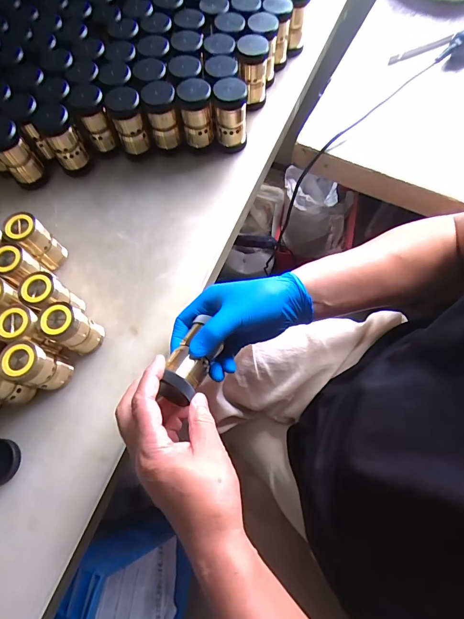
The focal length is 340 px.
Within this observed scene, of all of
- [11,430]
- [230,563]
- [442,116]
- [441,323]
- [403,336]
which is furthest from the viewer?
[442,116]

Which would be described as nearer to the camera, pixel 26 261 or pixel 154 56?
pixel 26 261

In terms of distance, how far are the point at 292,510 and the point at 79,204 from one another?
1.670 ft

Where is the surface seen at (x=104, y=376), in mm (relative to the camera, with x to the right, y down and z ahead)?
(-148, 77, 393)

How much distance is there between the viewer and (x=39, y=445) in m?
0.364

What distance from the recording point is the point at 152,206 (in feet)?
1.529

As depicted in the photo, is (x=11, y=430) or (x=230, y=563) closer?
(x=230, y=563)

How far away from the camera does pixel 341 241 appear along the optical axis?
43.86 inches

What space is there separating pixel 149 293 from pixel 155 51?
1.074 feet

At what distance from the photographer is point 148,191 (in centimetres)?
47.8

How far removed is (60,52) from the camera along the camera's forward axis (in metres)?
0.461

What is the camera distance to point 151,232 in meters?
0.456

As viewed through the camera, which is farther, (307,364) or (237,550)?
(307,364)

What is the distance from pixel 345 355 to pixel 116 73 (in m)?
0.468

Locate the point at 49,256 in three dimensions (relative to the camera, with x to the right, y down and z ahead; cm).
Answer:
(-23.0, -6.7, 42.5)

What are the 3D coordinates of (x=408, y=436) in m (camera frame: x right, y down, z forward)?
(0.153, 0.110, 0.294)

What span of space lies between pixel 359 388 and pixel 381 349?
7.0 cm

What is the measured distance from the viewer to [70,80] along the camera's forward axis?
44.1 cm

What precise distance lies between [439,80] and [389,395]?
0.516m

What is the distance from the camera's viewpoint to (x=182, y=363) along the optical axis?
320 mm

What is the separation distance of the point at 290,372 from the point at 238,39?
44.6cm

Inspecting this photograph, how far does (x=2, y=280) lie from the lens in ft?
1.192

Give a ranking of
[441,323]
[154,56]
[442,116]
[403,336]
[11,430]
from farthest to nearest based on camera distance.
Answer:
[442,116] → [154,56] → [403,336] → [11,430] → [441,323]
